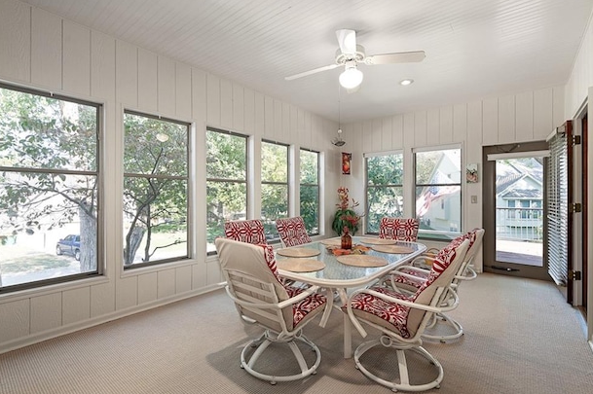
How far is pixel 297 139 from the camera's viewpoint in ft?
17.7

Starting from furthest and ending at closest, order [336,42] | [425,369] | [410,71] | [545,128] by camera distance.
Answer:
[545,128], [410,71], [336,42], [425,369]

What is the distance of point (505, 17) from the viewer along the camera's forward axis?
8.67 feet

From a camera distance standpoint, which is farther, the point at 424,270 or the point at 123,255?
the point at 123,255

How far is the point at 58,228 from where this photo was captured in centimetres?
279

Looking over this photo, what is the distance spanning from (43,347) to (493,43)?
5.02 m

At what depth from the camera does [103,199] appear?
3010 millimetres

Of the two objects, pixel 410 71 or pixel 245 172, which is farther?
pixel 245 172

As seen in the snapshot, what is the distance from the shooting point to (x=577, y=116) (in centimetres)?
328

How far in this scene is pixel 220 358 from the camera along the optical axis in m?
2.31

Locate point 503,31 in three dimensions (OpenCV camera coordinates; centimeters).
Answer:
(197, -157, 286)

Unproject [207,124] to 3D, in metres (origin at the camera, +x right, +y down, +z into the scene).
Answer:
(-1.18, -0.97, 3.95)

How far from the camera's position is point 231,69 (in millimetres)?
3806

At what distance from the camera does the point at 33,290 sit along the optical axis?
2541mm

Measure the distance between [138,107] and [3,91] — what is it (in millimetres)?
1076

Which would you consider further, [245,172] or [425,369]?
[245,172]

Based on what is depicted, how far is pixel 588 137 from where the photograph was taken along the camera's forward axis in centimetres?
258

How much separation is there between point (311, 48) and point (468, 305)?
132 inches

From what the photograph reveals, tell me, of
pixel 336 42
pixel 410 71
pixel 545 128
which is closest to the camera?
pixel 336 42

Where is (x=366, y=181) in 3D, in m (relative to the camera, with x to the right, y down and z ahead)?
(1.47, -0.33, 6.31)

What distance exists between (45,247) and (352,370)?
2.87 metres

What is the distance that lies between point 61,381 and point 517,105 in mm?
6251

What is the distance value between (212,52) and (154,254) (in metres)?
2.44
